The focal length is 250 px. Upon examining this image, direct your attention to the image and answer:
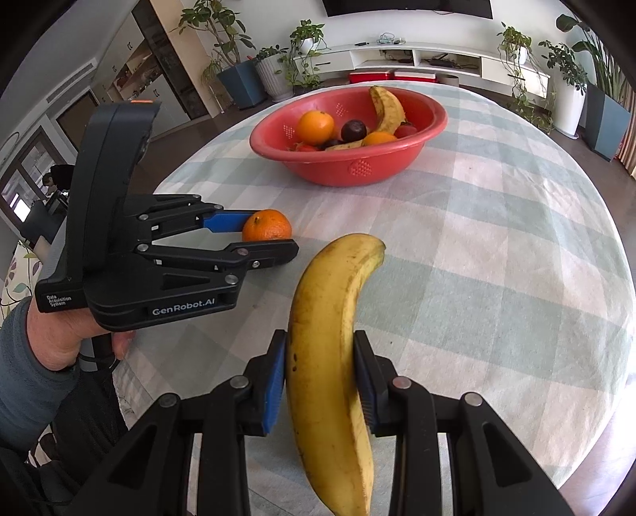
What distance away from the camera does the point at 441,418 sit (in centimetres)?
6.3

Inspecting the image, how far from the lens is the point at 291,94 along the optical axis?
1803mm

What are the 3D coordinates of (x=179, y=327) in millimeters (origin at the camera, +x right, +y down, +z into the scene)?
(-117, 44, 178)

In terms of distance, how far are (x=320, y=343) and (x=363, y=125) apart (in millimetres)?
213

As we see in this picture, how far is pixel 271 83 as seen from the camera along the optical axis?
5.465 feet

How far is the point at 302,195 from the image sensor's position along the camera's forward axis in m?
0.223

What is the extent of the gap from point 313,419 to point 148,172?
10.086 feet

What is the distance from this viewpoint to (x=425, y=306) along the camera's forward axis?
137 mm

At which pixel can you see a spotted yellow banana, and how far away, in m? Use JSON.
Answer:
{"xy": [332, 357], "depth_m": 0.094}

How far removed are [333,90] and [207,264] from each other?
0.275 meters

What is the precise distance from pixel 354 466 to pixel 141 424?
0.264 feet

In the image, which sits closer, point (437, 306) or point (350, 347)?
point (350, 347)

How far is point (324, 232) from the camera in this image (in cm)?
19.0

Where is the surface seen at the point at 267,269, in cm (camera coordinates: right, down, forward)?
(-4.0, -0.4, 18.6)

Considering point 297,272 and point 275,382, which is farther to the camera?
point 297,272

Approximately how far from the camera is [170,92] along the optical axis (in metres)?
2.072

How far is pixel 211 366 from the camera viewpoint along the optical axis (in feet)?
0.500

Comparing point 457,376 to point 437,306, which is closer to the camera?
point 457,376
